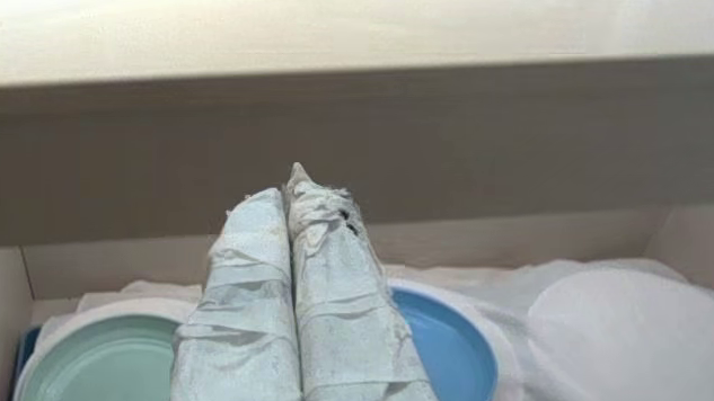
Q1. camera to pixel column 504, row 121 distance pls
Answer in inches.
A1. 15 in

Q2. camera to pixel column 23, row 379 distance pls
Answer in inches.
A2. 25 in

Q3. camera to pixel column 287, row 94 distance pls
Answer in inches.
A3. 13 in

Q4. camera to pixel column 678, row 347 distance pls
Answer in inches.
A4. 32 in

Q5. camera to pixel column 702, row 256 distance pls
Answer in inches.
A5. 37 in

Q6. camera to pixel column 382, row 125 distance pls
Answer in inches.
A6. 14 in

